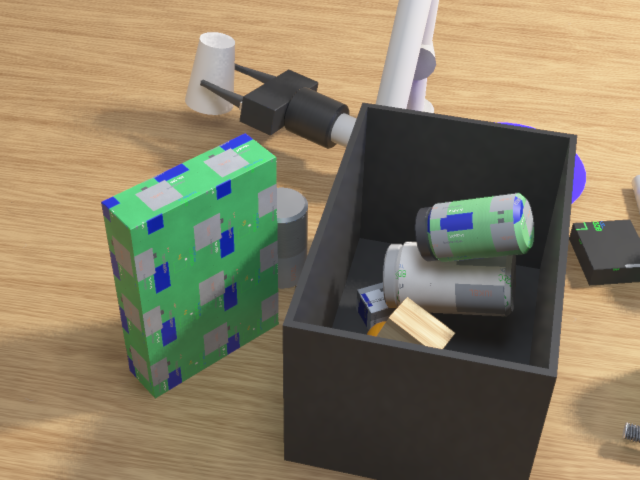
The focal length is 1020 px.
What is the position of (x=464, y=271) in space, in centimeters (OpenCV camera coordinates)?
(16.5, 3.6, 116.0)

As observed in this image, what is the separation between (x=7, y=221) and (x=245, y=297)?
41.4cm

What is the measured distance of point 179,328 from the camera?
113.6 cm

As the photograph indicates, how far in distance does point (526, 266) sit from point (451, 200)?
0.14 metres

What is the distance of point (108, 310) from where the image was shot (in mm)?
1280

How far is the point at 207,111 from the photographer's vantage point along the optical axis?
150.8 centimetres

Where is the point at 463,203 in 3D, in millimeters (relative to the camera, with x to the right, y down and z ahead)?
(159, -40, 1125)

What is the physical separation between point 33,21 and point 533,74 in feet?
2.86

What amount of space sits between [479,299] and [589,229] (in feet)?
0.93

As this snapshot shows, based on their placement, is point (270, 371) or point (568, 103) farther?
point (568, 103)

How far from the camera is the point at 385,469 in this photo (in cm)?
108.7

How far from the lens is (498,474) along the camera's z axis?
1.05 metres

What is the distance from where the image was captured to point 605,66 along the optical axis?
171.1 centimetres

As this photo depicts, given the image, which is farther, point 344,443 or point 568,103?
point 568,103

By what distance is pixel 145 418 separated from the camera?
1158 mm

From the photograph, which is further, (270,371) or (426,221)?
(270,371)

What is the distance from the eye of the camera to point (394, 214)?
1340 millimetres
